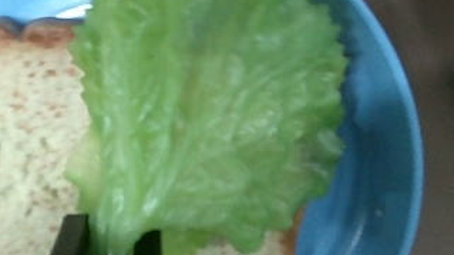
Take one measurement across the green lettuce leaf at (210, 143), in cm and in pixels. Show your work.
Actual span ~ 7.2 cm
Opposite edges: (83, 139), (340, 148)
Span in pixels = sqrt((340 - 83)**2 + (148 - 139)**2) = 257 px
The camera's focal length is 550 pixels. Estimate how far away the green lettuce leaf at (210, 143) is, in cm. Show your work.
Depth = focal length * actual span / span in pixels = 550 * 7.2 / 257 = 15.4 cm
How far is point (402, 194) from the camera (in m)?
0.184
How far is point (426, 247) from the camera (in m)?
0.206
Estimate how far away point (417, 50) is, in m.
0.191
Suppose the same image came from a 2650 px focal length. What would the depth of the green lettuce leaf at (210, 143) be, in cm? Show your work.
Depth = focal length * actual span / span in pixels = 2650 * 7.2 / 257 = 74.2 cm
